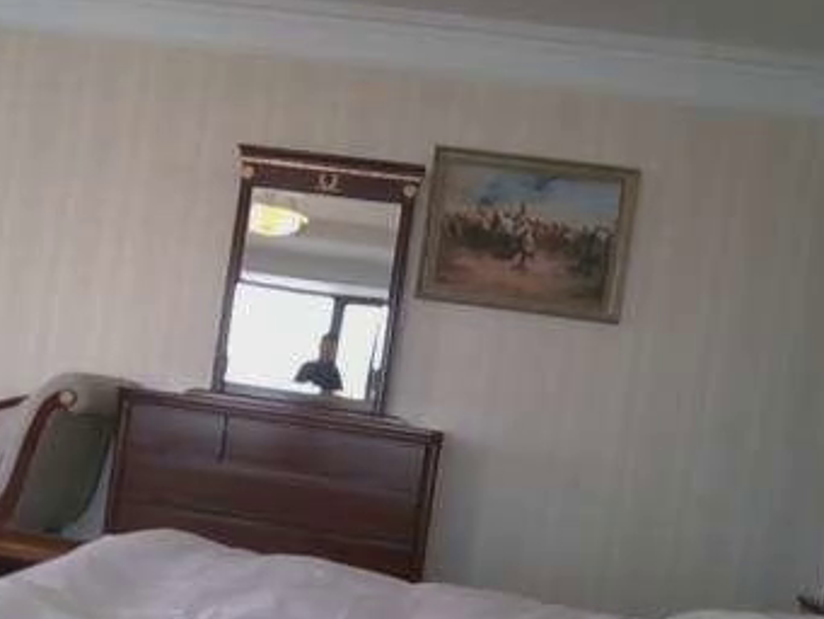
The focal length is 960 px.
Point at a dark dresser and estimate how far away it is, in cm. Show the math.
Pixel: (233, 470)
Opposite edges: (115, 452), (432, 503)
Span in pixels = √((432 − 115)² + (503 − 452)²) = 321 px
Real span ≈ 112.7 cm
Distance from the camera = focal length × real span / span in pixels = 960 × 112.7 / 321 = 337.0 cm
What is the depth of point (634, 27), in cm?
351.4
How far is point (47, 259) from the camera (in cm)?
382.7
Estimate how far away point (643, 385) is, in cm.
365.6
